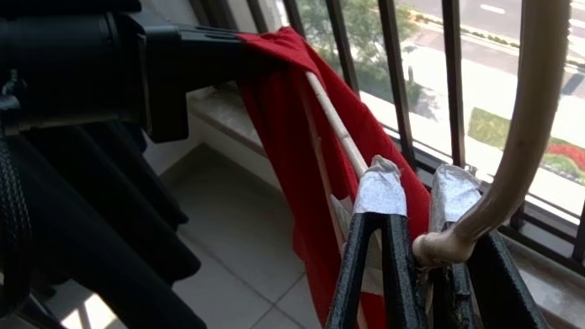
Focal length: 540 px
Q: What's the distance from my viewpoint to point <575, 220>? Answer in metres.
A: 0.91 metres
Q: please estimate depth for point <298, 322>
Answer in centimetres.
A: 138 centimetres
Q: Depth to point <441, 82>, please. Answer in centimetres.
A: 97 centimetres
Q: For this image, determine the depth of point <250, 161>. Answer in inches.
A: 66 inches
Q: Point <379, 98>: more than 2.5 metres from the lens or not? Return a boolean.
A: false
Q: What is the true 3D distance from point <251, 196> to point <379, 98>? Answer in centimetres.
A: 71 centimetres
